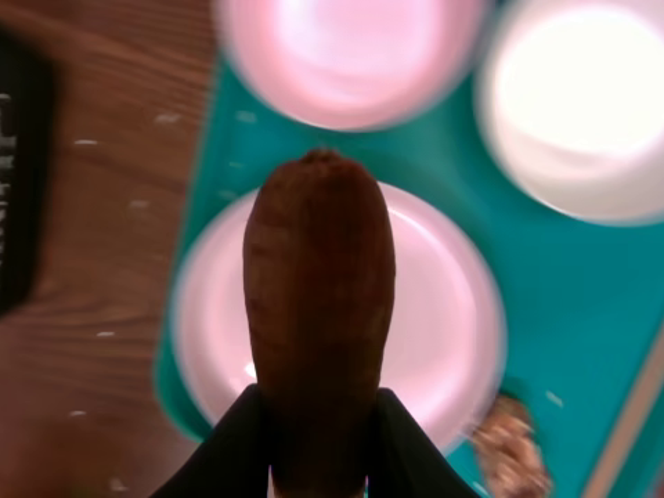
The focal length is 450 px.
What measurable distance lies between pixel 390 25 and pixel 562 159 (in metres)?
0.12

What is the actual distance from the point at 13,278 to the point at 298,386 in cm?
29.7

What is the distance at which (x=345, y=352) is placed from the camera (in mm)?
80

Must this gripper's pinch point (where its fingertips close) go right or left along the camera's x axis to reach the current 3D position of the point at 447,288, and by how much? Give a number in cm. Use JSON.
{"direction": "right", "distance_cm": 7.0}

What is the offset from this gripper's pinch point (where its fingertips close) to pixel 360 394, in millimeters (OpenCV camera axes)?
(9, -7, -11)

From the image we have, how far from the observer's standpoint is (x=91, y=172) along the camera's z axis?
27.8 cm

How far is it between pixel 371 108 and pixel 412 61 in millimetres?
33

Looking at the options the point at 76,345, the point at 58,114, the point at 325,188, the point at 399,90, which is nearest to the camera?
the point at 325,188

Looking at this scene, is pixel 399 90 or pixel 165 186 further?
pixel 165 186

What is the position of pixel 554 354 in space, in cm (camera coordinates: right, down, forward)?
(13.1, 6.3, 26.8)

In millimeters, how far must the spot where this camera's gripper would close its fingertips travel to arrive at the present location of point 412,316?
182

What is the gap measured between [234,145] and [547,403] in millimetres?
243

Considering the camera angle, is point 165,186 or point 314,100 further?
point 165,186

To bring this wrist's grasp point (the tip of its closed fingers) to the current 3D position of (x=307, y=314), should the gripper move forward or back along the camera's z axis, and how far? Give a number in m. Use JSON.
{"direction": "back", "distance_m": 0.017}

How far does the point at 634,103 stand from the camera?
24.1cm

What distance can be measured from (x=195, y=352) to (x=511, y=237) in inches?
7.92

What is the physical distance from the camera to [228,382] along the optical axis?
11.30 inches

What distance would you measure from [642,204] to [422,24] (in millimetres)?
142

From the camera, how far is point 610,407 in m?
0.27

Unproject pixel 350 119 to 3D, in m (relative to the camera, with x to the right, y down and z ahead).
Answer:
(0.010, -0.068, 0.238)

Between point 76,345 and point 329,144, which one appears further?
point 76,345

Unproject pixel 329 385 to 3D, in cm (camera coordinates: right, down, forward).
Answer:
(0.0, 2.5, 8.1)

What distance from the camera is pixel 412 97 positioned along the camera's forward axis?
24.1 centimetres

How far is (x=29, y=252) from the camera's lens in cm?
29.0

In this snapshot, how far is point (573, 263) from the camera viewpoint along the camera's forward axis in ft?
0.85

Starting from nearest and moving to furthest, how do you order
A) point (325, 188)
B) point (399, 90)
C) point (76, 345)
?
point (325, 188)
point (399, 90)
point (76, 345)

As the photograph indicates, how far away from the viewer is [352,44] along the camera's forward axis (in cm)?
24.6
